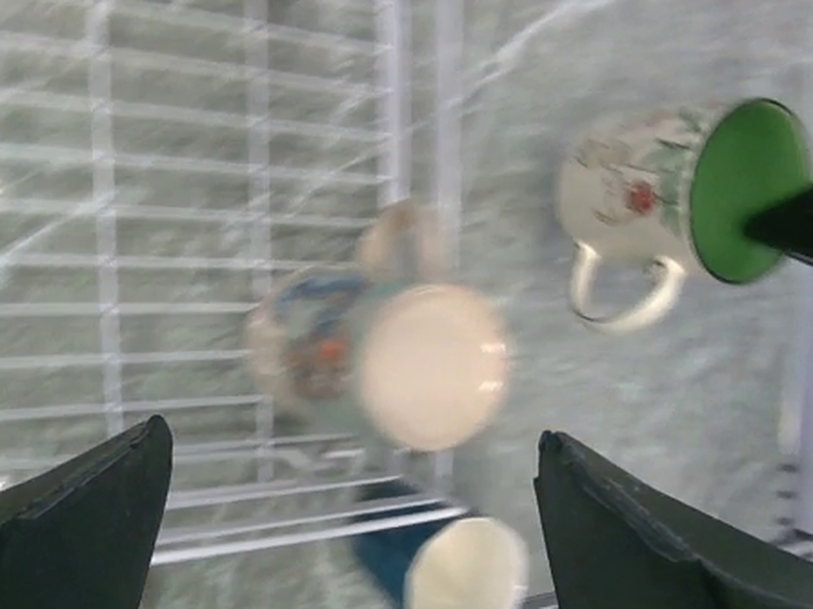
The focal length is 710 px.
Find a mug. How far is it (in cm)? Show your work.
Location: (661, 189)
Opposite edges: (666, 109), (700, 275)
Span in pixels = √((700 - 666)² + (275 - 109)²) = 169 px
True span ≈ 10.0 cm
Distance from the camera = focal length × true span / span in pixels = 710 × 10.0 / 169 = 42.0 cm
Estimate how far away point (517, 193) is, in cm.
54.6
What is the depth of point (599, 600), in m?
0.108
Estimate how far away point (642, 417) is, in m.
0.633
